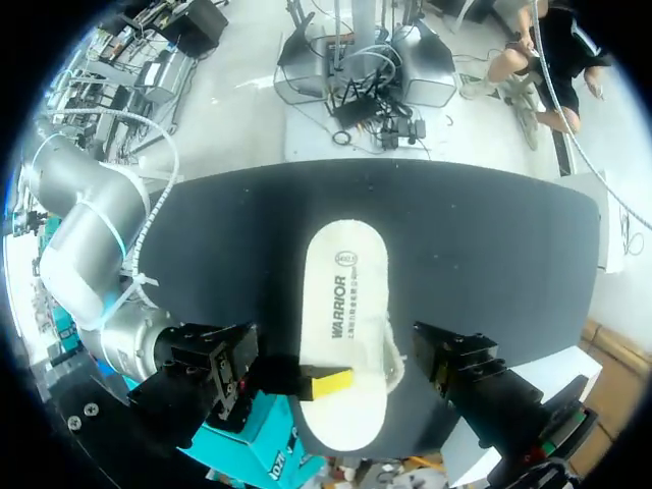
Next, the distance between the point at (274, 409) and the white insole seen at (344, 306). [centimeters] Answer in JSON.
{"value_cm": 29}
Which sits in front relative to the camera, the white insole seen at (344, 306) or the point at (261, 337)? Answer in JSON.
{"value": "white insole seen at (344, 306)"}
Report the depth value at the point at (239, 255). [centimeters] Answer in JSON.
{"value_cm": 32}
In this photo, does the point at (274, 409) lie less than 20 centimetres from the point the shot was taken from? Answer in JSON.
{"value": false}
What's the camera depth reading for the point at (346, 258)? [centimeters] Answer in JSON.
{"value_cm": 17}
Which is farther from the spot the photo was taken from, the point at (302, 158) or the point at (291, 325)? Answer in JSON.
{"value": "point at (302, 158)"}
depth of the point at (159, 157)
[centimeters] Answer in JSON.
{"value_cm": 110}
